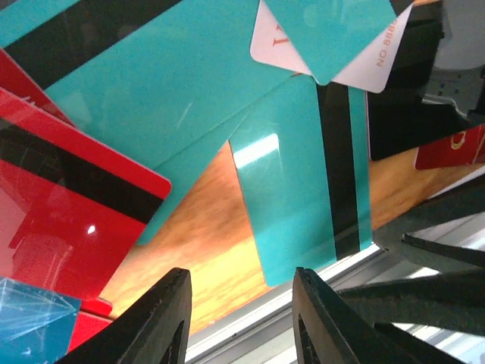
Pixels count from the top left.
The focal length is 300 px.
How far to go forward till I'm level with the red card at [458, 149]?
Close to 0.056 m.
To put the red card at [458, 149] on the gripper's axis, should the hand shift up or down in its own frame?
You'd move up.
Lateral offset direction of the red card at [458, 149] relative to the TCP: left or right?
Right for the red card at [458, 149].
